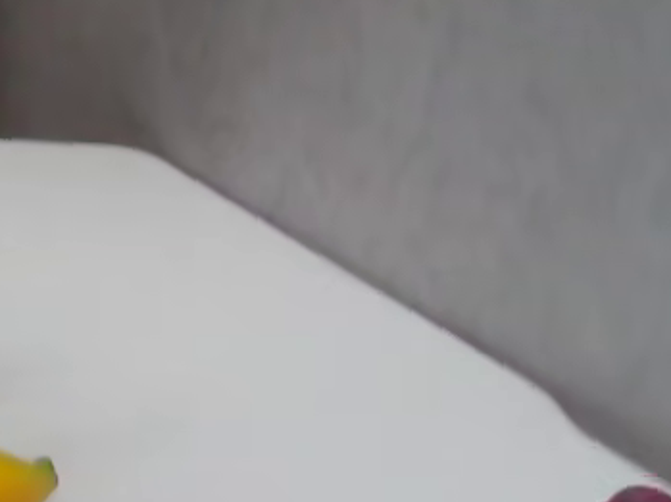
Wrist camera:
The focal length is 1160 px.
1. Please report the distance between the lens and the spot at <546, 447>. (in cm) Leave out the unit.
62.8
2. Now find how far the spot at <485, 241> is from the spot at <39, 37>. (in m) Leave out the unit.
0.506
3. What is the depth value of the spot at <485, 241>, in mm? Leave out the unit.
733
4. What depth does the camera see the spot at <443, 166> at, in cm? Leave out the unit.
75.2
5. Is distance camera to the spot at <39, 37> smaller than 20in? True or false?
false
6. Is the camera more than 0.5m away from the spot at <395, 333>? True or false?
true
